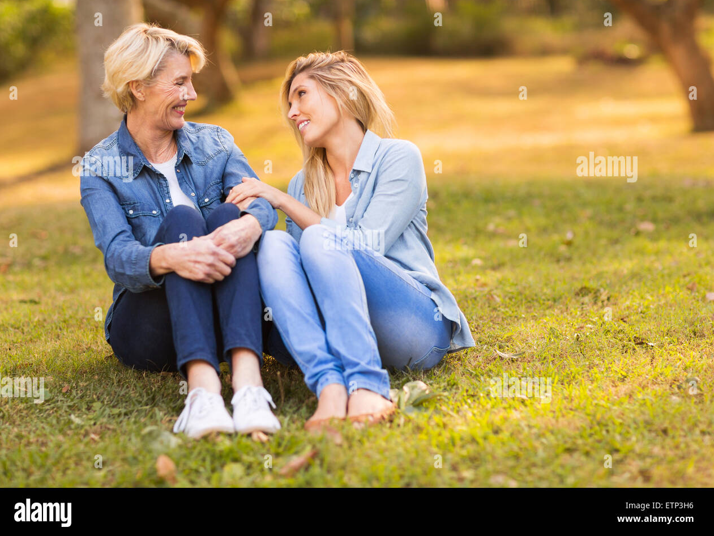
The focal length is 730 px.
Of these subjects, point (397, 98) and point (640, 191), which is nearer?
point (640, 191)

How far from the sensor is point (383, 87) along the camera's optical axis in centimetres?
1748

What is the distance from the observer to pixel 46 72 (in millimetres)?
23063

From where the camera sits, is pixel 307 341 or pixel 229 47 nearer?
pixel 307 341

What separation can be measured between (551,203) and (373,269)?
456 centimetres

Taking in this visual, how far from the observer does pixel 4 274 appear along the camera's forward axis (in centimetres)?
587

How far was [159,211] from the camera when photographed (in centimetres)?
330

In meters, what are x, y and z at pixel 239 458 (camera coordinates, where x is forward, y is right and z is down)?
(2.53, -0.41, 0.66)

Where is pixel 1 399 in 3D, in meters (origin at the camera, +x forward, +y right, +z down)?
(3.11, -1.51, 0.56)

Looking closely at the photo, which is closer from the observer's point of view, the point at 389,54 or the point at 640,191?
the point at 640,191

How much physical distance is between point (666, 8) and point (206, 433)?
10877mm

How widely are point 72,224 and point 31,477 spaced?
538cm

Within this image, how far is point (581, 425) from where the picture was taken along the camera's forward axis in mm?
2660

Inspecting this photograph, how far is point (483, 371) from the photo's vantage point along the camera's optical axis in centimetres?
328

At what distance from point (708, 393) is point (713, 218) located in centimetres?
395

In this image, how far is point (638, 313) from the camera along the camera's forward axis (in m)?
3.98

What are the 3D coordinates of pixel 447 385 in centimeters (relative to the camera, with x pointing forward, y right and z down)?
(311, 38, 50)

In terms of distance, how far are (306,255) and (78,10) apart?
32.0ft

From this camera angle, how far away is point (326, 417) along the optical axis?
2.69 metres

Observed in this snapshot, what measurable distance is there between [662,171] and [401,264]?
20.9ft

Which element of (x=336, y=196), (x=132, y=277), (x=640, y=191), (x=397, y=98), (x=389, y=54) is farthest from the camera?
(x=389, y=54)

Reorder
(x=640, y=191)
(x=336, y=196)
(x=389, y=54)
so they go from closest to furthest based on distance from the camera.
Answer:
1. (x=336, y=196)
2. (x=640, y=191)
3. (x=389, y=54)
